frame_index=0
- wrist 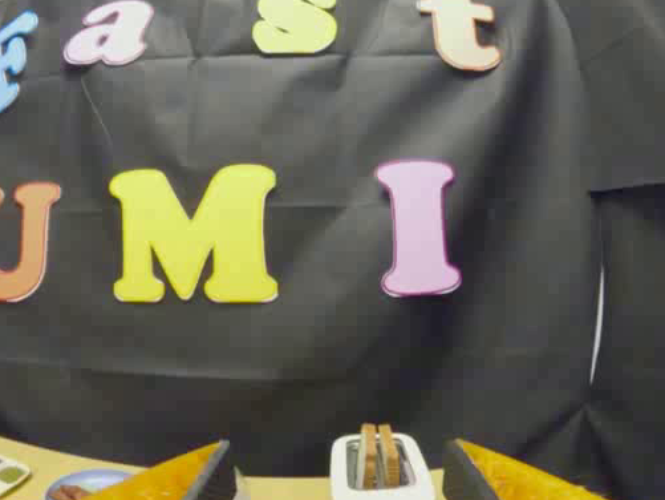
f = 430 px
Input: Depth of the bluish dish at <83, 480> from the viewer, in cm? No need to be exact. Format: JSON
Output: {"result_cm": 54}
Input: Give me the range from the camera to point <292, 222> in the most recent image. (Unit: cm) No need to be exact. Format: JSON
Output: {"result_cm": 84}
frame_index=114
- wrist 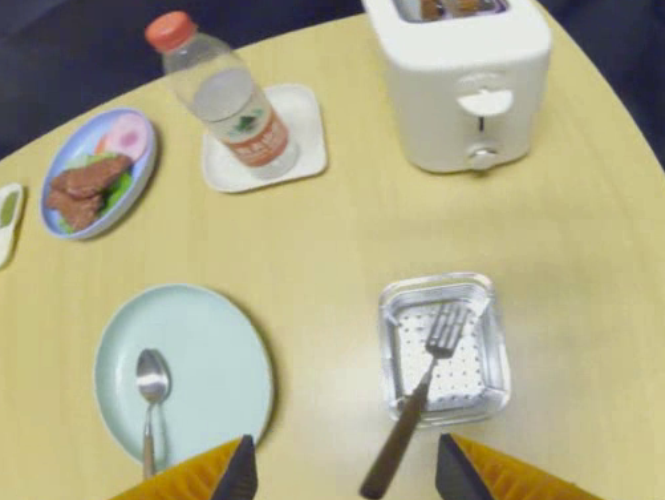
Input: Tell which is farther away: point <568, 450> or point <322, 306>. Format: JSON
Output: {"result": "point <322, 306>"}
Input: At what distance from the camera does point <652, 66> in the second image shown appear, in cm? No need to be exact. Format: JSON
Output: {"result_cm": 59}
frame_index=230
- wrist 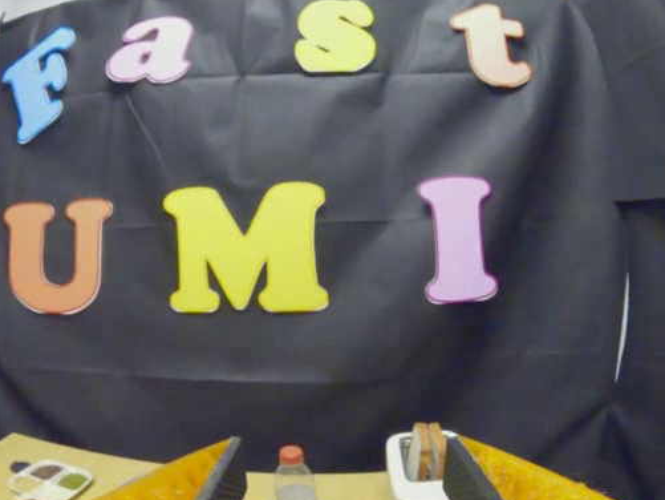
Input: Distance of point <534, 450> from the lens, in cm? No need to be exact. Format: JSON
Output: {"result_cm": 84}
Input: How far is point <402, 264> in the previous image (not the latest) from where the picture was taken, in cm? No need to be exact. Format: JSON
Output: {"result_cm": 36}
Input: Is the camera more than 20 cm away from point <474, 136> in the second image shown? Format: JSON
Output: {"result": true}
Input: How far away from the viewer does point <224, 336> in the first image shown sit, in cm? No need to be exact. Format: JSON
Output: {"result_cm": 80}
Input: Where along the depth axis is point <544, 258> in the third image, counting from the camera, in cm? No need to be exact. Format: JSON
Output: {"result_cm": 88}
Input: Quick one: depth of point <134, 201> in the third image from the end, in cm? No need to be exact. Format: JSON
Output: {"result_cm": 81}
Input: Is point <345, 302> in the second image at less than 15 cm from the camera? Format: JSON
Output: {"result": false}
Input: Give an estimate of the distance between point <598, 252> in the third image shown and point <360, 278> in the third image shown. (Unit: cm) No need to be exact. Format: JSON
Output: {"result_cm": 57}
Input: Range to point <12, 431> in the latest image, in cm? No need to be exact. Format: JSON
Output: {"result_cm": 82}
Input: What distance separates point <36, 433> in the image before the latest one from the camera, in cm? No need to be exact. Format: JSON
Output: {"result_cm": 39}
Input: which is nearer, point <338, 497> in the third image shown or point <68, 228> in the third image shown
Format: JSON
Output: {"result": "point <338, 497> in the third image shown"}
